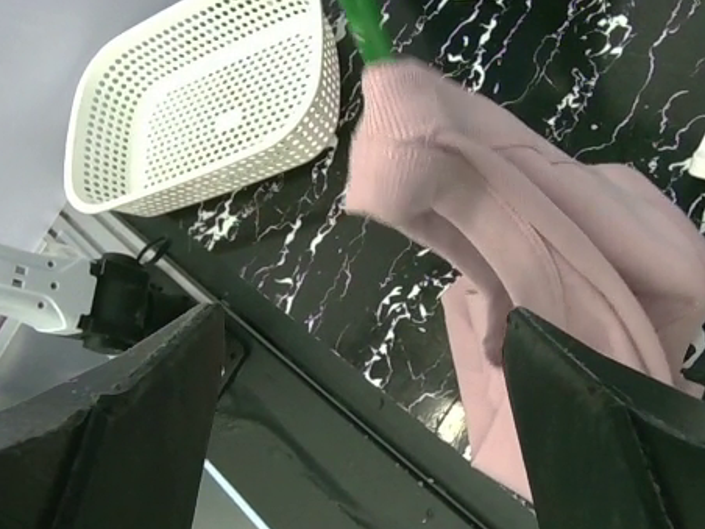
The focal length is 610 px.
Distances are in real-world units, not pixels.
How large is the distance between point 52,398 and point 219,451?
21.25 inches

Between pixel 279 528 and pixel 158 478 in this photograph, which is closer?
pixel 158 478

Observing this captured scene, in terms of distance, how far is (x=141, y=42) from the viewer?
0.752 metres

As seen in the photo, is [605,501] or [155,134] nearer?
[605,501]

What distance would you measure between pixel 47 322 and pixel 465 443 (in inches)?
14.32

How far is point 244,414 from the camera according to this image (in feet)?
1.965

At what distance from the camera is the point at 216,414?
615 millimetres

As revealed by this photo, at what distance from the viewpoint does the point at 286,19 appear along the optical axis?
2.325ft

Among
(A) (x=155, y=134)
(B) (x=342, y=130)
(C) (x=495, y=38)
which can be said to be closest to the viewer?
(C) (x=495, y=38)

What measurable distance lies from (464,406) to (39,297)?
0.361 metres

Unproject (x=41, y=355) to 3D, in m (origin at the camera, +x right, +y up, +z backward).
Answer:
(-0.393, -0.114, -0.780)

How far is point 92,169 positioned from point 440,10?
1.478ft

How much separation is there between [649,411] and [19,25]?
0.809m

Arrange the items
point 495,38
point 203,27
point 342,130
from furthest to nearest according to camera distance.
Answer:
point 203,27, point 342,130, point 495,38

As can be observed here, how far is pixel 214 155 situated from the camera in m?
0.720

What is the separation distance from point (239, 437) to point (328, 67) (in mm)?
374

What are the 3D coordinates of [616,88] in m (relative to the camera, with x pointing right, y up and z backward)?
(0.226, 0.150, -0.509)

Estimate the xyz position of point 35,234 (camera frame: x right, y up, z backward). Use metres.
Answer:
(-0.436, 0.041, -0.842)

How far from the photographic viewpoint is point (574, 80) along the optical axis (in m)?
0.530

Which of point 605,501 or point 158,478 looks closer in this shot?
point 605,501

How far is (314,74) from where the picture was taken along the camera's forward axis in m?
0.566

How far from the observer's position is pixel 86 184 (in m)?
0.722

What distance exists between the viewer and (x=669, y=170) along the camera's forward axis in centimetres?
46.9
